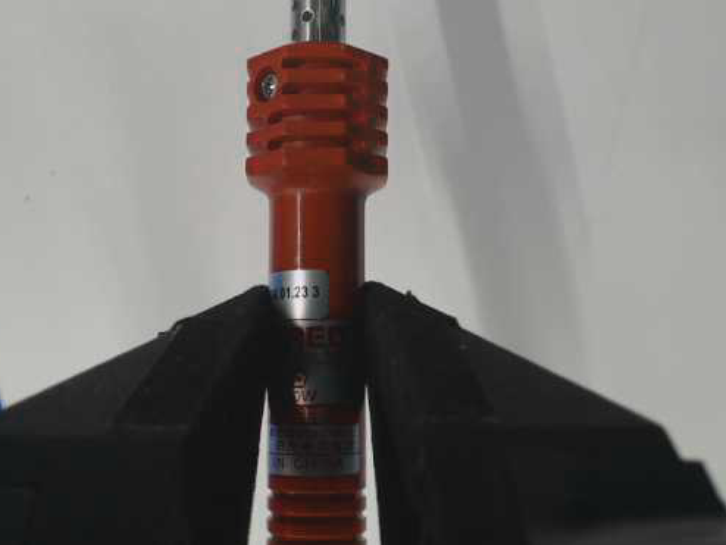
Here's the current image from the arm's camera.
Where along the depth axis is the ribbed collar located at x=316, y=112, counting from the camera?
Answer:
The image puts the ribbed collar located at x=316, y=112 at a depth of 155 millimetres.
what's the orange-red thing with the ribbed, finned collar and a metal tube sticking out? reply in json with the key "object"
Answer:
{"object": "soldering iron"}
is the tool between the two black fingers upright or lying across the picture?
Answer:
it's upright in the picture, with its metal end pointing to the top.
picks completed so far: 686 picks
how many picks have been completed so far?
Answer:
686 picks have been completed so far.
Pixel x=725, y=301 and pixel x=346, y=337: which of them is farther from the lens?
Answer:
For pixel x=725, y=301 versus pixel x=346, y=337, the deeper object is pixel x=725, y=301.
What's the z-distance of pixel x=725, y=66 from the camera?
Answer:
From the look of it, pixel x=725, y=66 is 219 millimetres from the camera.
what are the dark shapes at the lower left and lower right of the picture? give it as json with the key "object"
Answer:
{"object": "gripper fingers"}
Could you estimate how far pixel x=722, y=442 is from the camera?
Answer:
The range from the camera to pixel x=722, y=442 is 230 millimetres.
